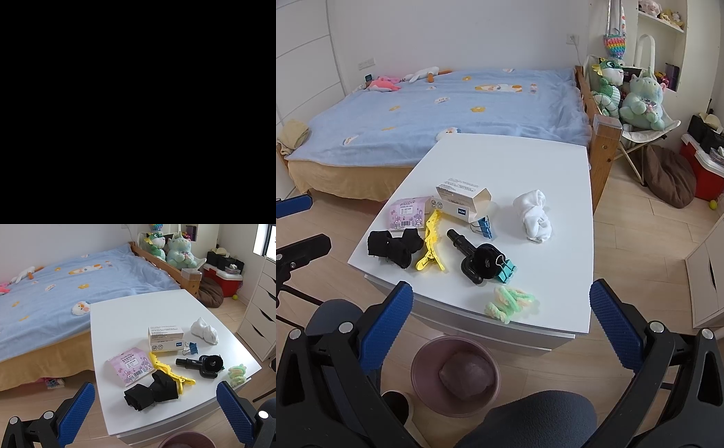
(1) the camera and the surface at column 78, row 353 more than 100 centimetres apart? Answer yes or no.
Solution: No
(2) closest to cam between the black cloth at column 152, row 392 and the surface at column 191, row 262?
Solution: The black cloth at column 152, row 392
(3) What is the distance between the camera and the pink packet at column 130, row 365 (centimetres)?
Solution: 25.6 centimetres
